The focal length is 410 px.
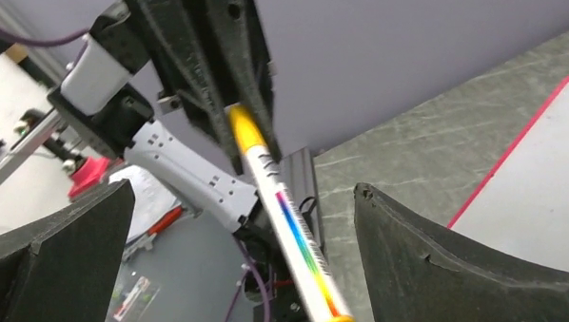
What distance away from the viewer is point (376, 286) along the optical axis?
0.126 metres

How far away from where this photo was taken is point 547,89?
25.96 inches

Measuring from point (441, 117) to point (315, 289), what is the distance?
0.694 meters

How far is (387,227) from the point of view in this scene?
11.4 centimetres

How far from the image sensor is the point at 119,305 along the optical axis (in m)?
0.867

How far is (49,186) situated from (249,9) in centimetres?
318.7

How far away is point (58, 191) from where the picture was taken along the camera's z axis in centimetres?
294.7

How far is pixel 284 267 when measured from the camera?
643 millimetres

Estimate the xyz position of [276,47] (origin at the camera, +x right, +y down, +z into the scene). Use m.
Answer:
(-0.016, -0.211, 0.759)

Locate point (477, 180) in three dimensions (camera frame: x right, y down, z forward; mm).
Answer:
(276, 28, 615)

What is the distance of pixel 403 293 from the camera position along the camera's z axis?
4.06 inches

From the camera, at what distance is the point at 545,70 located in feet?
2.259

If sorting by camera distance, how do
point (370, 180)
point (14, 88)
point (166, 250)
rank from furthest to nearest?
point (14, 88)
point (166, 250)
point (370, 180)

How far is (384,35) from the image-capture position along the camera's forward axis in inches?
29.74

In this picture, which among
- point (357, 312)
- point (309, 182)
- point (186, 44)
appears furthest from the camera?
point (309, 182)

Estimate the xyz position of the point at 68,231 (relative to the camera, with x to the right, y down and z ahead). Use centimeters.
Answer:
(-5.3, 1.7, 9.8)

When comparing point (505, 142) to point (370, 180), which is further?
point (370, 180)

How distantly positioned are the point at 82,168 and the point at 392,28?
1144 millimetres

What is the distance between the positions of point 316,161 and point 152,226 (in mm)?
445

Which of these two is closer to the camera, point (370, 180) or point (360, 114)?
point (370, 180)

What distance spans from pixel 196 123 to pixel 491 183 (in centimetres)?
37.5

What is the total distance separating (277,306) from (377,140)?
0.362 meters

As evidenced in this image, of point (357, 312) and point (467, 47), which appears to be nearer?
point (357, 312)
